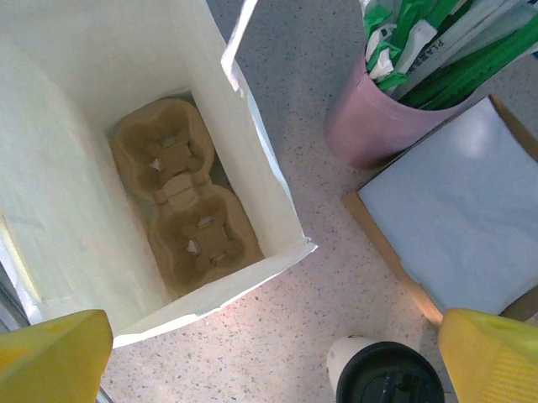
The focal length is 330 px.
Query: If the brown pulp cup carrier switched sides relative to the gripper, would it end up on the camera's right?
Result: Yes
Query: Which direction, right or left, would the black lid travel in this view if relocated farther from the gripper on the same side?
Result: Right
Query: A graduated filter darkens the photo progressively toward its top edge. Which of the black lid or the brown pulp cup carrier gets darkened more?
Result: The brown pulp cup carrier
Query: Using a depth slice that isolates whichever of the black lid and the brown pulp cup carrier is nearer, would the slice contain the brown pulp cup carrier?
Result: No
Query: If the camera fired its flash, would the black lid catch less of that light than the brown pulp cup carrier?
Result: No
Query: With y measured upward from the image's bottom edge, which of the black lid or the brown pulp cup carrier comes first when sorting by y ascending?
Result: The black lid
